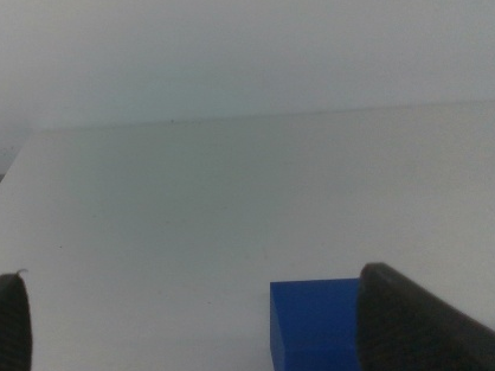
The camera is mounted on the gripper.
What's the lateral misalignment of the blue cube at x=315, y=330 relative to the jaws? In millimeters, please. 68 mm right
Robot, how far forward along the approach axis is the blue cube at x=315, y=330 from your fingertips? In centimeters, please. ~12.6 cm
